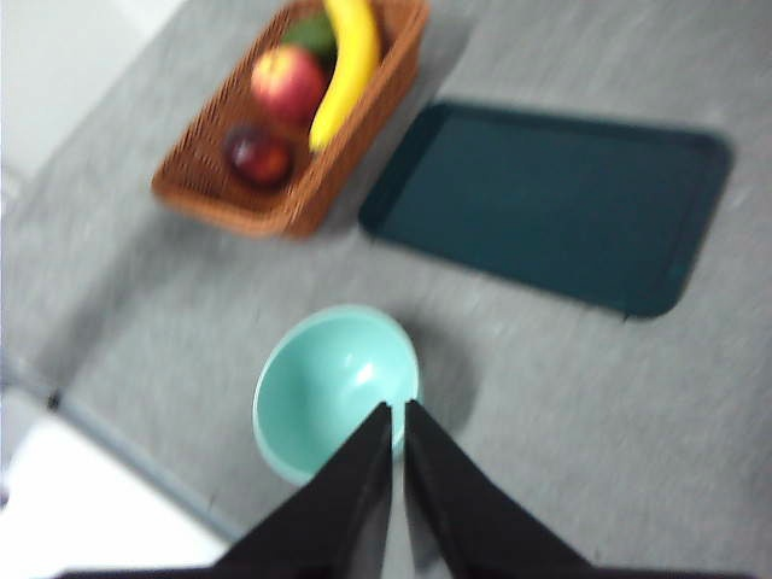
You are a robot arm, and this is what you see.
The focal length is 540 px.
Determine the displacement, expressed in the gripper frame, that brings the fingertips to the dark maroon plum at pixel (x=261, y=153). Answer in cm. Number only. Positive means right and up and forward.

(-12.6, 0.5, 41.6)

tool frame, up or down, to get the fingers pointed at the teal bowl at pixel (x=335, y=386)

down

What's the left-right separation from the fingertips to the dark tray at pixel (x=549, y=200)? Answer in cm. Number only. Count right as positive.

12.0

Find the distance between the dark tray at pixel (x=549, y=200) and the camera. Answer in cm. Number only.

42.7

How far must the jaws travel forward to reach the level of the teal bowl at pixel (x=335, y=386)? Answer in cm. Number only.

25.7

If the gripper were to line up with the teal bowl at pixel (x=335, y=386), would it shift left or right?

left

